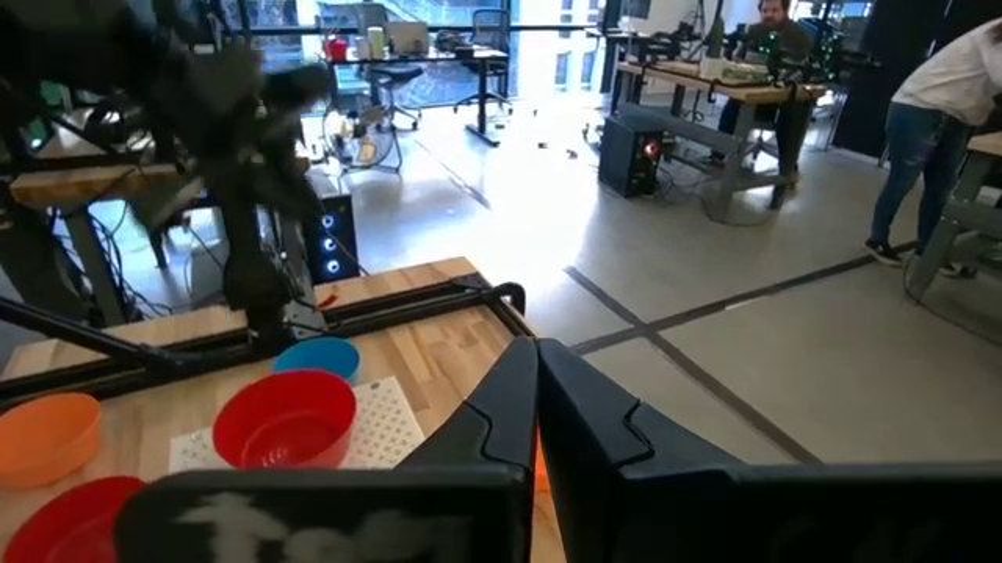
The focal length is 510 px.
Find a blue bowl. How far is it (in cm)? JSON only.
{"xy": [324, 352], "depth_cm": 75.6}
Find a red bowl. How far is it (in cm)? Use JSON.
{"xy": [287, 419], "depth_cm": 49.9}
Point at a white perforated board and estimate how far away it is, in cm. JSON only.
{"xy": [387, 435], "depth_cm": 48.5}
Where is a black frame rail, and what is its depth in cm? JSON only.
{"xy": [105, 377], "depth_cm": 71.3}
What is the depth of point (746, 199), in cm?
369.5
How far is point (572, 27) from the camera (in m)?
5.34
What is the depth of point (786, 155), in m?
3.44
